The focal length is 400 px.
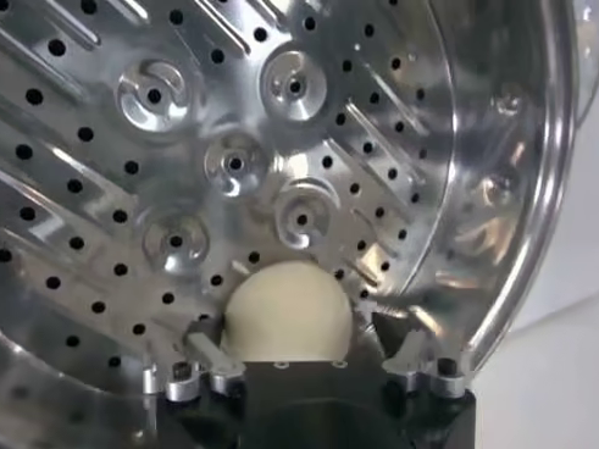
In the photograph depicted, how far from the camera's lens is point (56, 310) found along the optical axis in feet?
0.729

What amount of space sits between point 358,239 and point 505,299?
88mm

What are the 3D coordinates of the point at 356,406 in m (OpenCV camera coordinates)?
(0.019, 0.062, 0.136)

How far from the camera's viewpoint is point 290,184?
0.229 meters

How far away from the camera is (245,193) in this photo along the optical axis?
219mm

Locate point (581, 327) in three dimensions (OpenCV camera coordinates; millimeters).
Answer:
(382, 140, 554)

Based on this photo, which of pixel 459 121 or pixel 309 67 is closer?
pixel 309 67

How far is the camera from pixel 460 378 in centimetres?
15.0

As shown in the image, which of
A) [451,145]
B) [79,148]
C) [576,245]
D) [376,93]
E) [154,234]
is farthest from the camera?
[576,245]

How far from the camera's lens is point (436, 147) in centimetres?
25.9

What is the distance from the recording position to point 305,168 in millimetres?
231

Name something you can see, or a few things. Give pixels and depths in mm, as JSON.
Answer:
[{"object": "perforated tray", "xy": [134, 171], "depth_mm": 196}]

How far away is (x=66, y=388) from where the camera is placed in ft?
0.735

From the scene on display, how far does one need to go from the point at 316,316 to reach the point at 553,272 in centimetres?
47.5

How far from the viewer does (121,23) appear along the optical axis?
177 mm

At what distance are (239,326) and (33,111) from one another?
0.151 m

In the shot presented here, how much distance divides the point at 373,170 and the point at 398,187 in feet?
0.071

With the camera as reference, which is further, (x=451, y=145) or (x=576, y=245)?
(x=576, y=245)
